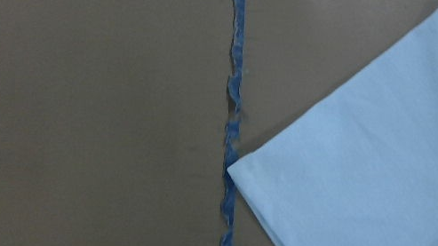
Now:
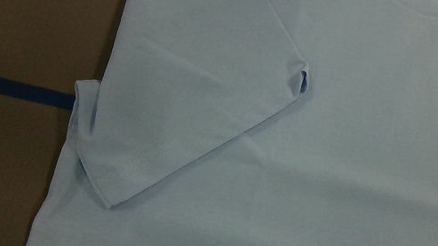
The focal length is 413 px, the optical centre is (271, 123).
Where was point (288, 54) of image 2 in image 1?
out of view
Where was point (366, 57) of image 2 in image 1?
out of view
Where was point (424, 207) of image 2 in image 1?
out of view
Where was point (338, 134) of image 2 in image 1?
out of view
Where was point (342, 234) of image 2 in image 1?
out of view
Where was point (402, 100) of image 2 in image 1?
out of view
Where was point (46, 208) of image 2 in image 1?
out of view
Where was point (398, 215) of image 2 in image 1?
out of view
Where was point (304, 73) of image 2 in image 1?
out of view
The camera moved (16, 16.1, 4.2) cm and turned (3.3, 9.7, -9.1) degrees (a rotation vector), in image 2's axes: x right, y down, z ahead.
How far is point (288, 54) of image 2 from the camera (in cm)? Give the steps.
Match in image 1: out of view, so can't triangulate
Depth by eye: about 33.1 cm
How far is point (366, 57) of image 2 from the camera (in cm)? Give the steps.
Match in image 1: out of view, so can't triangulate
Depth by eye: about 36.3 cm
